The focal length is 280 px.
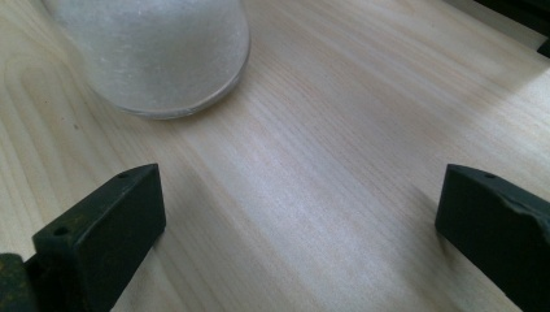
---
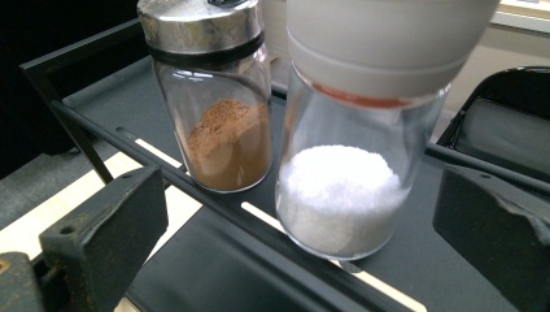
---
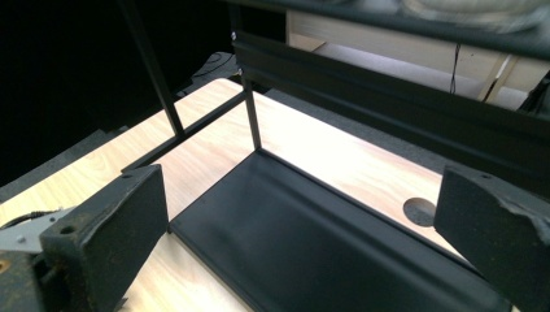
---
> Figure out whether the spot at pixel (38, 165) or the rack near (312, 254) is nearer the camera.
the rack near (312, 254)
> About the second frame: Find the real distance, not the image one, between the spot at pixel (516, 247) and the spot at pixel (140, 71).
about 31.5 cm
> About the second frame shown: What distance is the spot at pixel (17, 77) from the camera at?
about 99.1 cm
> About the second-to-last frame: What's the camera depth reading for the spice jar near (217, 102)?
about 13.9 cm
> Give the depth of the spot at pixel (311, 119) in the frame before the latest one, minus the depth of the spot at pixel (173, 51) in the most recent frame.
-129.2 cm
